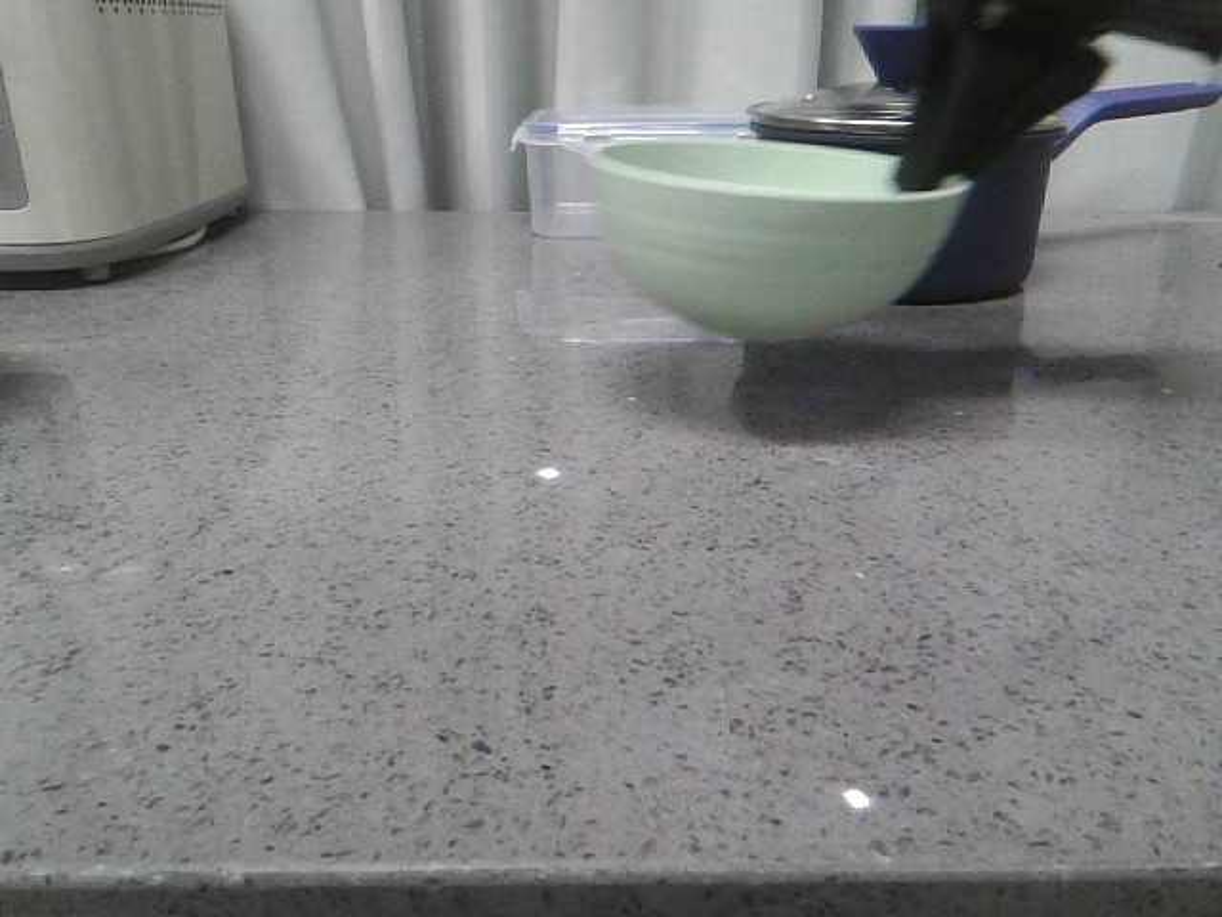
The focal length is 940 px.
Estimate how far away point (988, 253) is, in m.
0.489
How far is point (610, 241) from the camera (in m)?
0.291
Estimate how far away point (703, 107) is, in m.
0.754
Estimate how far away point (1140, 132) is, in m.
0.747
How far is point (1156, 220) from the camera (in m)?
0.749
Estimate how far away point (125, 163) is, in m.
0.523
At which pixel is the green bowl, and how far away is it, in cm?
(795, 241), 28.4 cm
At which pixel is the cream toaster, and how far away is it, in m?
(123, 140), 0.519 m
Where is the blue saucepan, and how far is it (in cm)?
(999, 245), 49.1 cm
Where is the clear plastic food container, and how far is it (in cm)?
(554, 142), 61.6 cm
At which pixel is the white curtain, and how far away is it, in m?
(352, 106), 0.788 m
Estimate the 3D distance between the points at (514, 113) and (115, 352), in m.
0.377
